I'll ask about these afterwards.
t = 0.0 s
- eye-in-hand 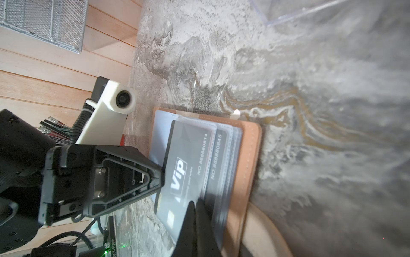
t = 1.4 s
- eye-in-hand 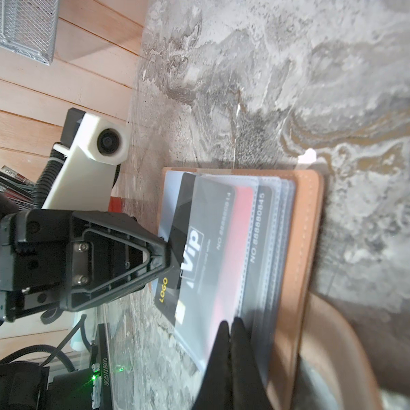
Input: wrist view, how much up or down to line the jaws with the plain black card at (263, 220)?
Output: Up by 0.040 m
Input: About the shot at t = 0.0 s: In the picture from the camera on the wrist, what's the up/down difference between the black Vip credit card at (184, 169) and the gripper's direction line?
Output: Up by 0.007 m
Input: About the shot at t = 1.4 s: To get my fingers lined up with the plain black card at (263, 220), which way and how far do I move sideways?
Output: Right by 0.014 m
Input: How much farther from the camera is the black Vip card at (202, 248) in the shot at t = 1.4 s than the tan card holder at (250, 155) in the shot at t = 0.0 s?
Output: 0.044 m
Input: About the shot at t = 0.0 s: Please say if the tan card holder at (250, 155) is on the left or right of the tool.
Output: Right
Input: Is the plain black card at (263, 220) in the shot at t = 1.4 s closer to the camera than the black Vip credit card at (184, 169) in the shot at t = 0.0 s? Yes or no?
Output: Yes
